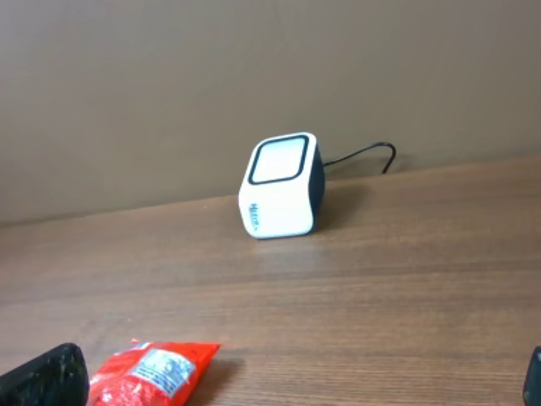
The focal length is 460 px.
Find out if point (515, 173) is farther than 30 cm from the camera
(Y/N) Y.
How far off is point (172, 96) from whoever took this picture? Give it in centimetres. The camera is 67.9 cm from point (172, 96).
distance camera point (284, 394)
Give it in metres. Depth: 0.333 m.
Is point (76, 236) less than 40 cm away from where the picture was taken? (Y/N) N.
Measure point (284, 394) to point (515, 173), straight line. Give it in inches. Somewhere around 14.7 in.
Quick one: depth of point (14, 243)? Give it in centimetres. 81.5 cm from the camera.
